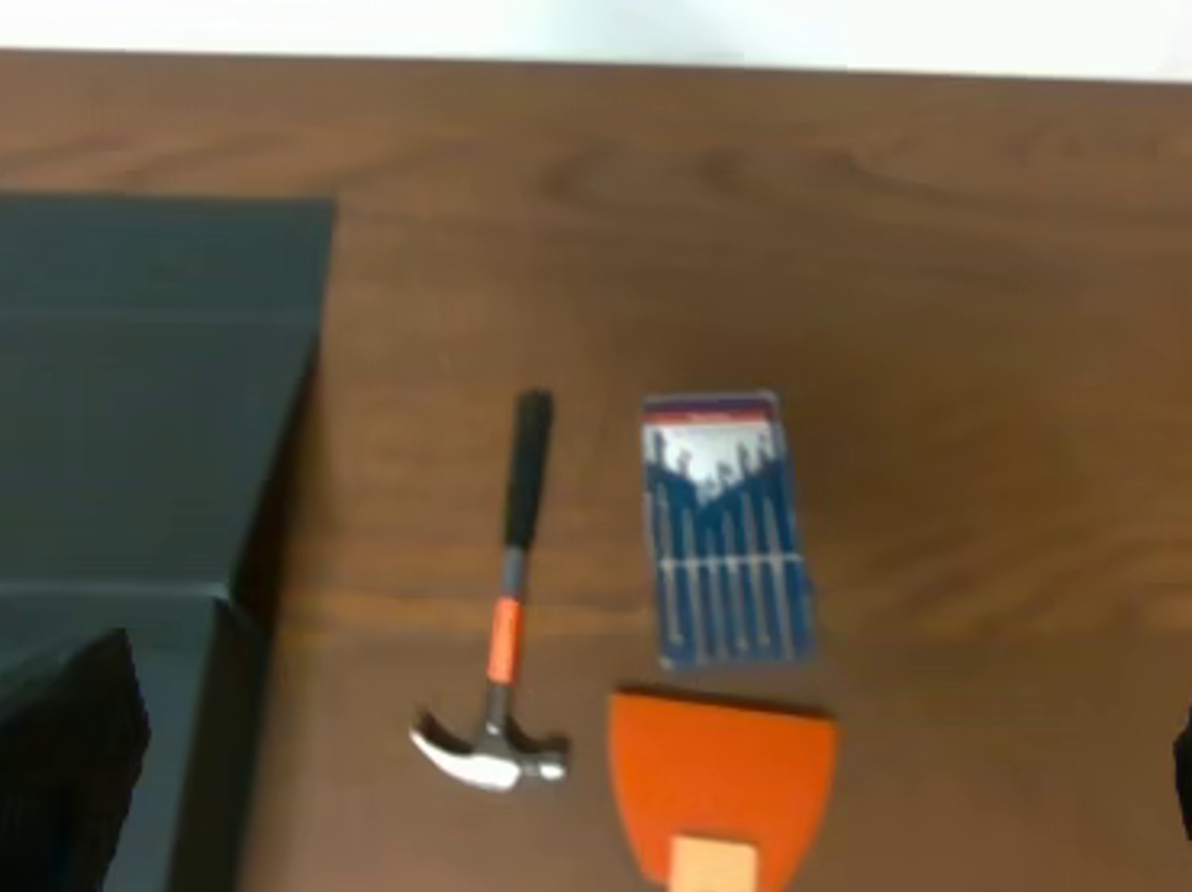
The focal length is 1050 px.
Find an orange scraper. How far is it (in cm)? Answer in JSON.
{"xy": [723, 771], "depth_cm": 44.5}
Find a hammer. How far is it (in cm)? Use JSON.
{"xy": [500, 758], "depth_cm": 43.6}
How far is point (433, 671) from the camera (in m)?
0.462
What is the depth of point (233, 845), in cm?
41.2
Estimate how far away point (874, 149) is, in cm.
62.8
